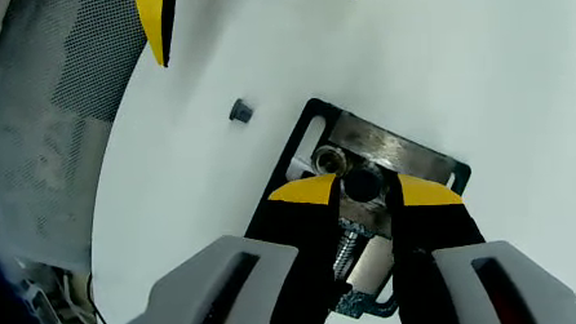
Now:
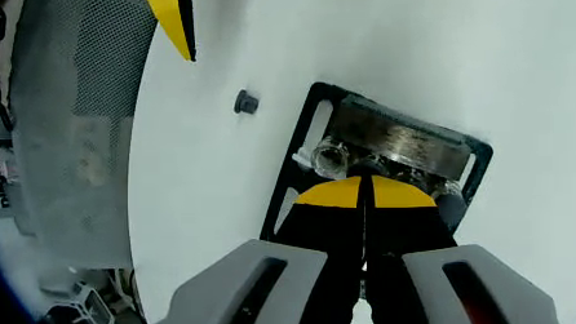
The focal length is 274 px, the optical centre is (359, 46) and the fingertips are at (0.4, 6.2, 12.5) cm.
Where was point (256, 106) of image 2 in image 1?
[250, 115]
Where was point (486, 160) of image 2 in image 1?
[464, 178]
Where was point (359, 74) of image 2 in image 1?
[349, 94]
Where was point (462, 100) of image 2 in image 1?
[441, 123]
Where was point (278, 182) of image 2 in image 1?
[268, 186]
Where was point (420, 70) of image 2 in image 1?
[402, 94]
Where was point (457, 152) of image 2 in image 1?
[445, 164]
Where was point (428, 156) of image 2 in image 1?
[418, 166]
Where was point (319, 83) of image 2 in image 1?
[315, 99]
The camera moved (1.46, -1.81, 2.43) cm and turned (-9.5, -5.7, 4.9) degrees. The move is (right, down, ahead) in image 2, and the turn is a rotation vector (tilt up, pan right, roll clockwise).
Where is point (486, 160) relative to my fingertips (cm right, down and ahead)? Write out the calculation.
In image 1: (464, 178)
Lens distortion: large, but it mostly cancels out here
Without the rotation = (464, 178) rotated by (9.5, 5.7, -4.9) degrees = (498, 120)
Disparity in y = 120 - 160 = -40 px
Pixels from centre = 120 - 46 = 74 px
Depth = (focal length · move down - pixels from centre · move ahead) / disparity = (274 · (-1.81) - 74 · 2.43) / (-40) = (-495.94 - 179.82) / (-40) = -675.76 / (-40) = 16.9 cm
Right of the camera ≈ 9.1 cm
Down from the camera ≈ 8.2 cm
Offset = (right, down, depth) - fingertips = (9.1, 8.2, 16.9) - (0.4, 6.2, 12.5) = (8.7, 2.0, 4.4) cm
Between the fingers? no
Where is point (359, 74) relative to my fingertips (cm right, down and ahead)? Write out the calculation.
In image 1: (349, 94)
Lens distortion: small
Without the rotation = (349, 94) rotated by (9.5, 5.7, -4.9) degrees = (378, 48)
Disparity in y = 48 - 74 = -26 px
Pixels from centre = 48 - 46 = 2 px
Depth = (focal length · move down - pixels from centre · move ahead) / disparity = (274 · (-1.81) - 2 · 2.43) / (-26) = (-495.94 - 4.86) / (-26) = -500.8 / (-26) = 19.3 cm
Right of the camera = (x - centre x) · depth / focal length = (359 - 359) · 19.3 / 274 = 0.0 cm
Down from the camera = (y - centre y) · depth / focal length = (74 - 46) · 19.3 / 274 = 2.0 cm
Offset = (right, down, depth) - fingertips = (0.0, 2.0, 19.3) - (0.4, 6.2, 12.5) = (-0.4, -4.2, 6.8) cm
Between the fingers? no
